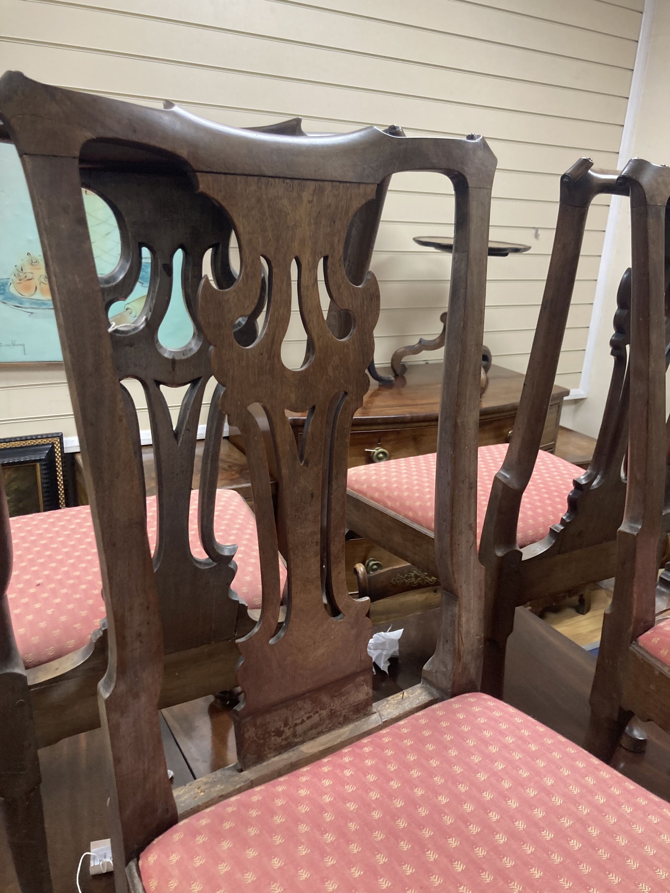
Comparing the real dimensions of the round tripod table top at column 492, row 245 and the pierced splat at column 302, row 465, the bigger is the pierced splat.
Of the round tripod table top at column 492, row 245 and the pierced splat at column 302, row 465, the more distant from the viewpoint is the round tripod table top.
